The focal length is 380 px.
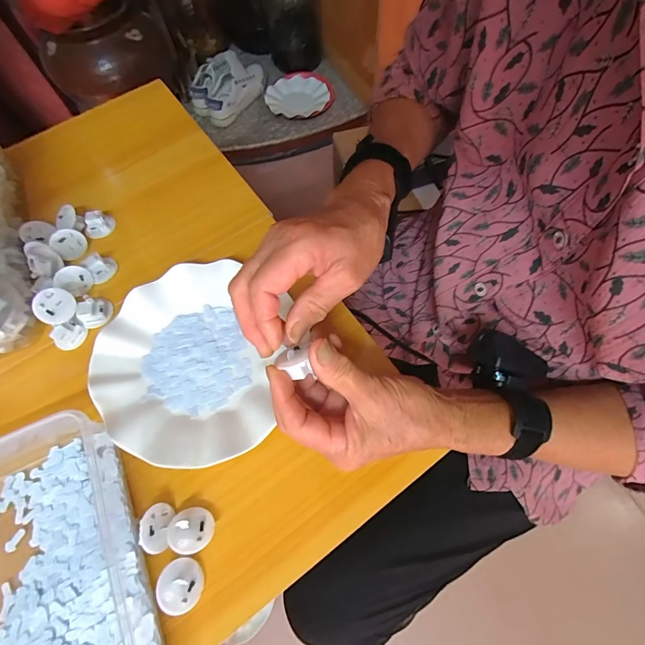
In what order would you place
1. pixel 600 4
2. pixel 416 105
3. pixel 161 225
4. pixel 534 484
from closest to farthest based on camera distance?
pixel 600 4 < pixel 416 105 < pixel 534 484 < pixel 161 225

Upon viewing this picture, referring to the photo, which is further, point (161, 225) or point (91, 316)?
point (161, 225)

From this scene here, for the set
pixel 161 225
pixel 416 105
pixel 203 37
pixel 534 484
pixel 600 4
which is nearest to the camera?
pixel 600 4

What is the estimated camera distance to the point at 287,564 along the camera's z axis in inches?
11.55

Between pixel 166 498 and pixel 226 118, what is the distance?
3.519ft

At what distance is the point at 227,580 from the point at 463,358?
11.28 inches

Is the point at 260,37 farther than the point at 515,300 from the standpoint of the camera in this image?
Yes

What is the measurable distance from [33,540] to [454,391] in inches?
13.79

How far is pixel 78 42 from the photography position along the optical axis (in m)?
0.867

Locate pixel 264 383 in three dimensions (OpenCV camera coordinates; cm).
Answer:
(-5.2, 5.4, 34.3)

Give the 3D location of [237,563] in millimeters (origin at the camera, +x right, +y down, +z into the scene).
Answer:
(-65, 182, 295)

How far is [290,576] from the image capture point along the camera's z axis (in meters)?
0.291

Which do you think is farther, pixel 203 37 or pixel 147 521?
pixel 203 37

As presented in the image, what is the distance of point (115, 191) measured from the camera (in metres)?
0.453

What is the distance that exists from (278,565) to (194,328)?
0.699 ft

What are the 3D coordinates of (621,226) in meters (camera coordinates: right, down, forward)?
(0.162, -0.052, 0.201)

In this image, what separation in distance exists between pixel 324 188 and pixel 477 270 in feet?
2.704

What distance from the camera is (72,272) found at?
381mm

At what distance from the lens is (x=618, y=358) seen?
238 millimetres

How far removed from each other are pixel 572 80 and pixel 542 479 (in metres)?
0.344

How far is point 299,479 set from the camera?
311 mm

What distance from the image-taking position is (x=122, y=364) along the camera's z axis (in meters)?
0.348

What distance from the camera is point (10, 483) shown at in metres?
0.325
